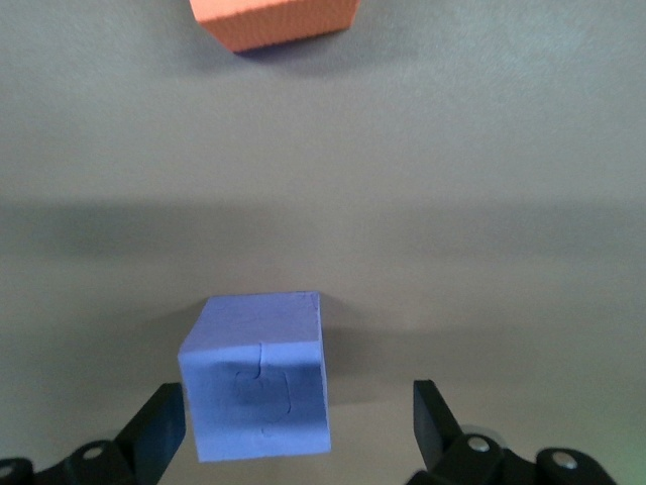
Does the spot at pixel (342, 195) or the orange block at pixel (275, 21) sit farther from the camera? spot at pixel (342, 195)
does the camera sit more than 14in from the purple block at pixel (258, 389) no
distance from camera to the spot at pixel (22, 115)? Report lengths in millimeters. 195
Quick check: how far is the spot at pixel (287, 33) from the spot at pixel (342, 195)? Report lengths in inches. 3.2
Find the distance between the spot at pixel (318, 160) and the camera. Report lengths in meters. 0.204
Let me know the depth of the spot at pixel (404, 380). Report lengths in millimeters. 242
